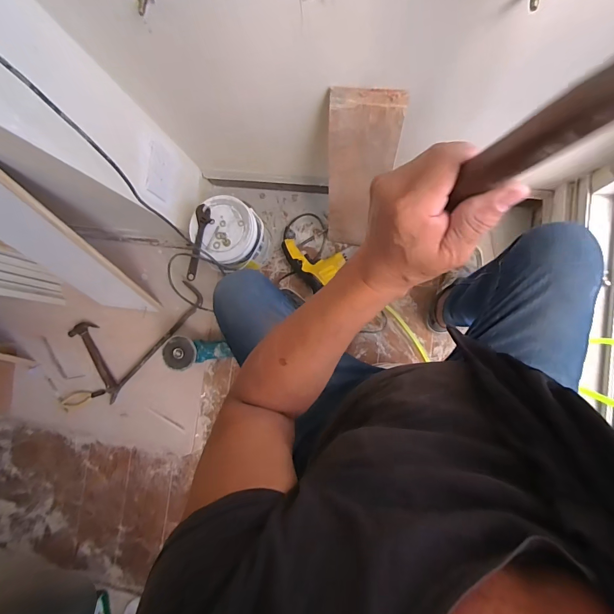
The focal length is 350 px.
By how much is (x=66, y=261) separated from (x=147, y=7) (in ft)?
2.263

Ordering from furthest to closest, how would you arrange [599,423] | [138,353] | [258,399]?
1. [138,353]
2. [258,399]
3. [599,423]

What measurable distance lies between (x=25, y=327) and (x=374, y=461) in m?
1.256

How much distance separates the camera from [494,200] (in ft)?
0.728

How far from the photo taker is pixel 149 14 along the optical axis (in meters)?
0.500

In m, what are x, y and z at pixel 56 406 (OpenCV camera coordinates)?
(-0.791, 0.314, 1.109)

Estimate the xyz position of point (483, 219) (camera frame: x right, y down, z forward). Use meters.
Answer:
(0.117, -0.058, 0.232)

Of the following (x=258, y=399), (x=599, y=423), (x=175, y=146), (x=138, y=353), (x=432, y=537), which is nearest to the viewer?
(x=432, y=537)

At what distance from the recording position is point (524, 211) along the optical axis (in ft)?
3.140

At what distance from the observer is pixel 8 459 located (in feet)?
3.759

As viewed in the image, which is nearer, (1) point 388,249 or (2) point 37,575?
(1) point 388,249

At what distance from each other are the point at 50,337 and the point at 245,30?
106.9cm

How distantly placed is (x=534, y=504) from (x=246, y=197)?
3.475 feet

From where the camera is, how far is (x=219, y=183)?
1.089m

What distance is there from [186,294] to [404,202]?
3.110ft

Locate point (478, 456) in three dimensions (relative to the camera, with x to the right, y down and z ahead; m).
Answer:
(0.131, 0.114, 0.268)

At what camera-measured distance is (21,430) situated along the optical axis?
1.099 metres

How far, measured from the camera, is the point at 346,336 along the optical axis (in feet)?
1.107

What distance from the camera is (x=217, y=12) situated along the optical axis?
50.1 centimetres

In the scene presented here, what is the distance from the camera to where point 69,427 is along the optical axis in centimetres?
111.4

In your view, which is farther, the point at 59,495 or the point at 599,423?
the point at 59,495

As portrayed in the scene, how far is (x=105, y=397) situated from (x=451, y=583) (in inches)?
46.14

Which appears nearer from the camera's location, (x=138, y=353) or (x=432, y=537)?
(x=432, y=537)
